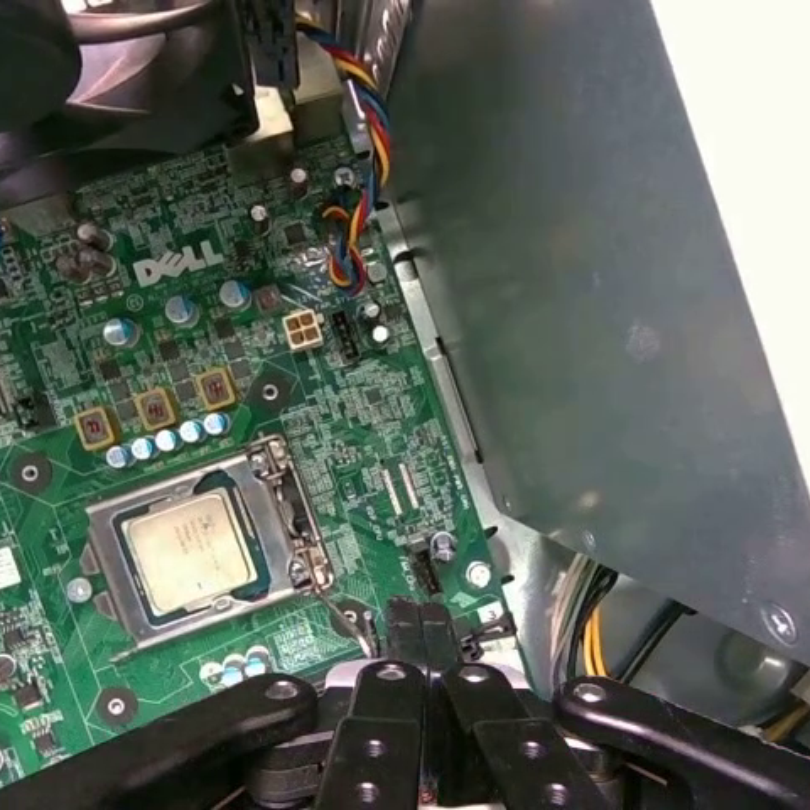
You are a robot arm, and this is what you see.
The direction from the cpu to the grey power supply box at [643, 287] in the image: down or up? Up.
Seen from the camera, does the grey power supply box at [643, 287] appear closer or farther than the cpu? Closer.
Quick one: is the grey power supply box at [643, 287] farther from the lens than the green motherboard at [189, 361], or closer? Closer.
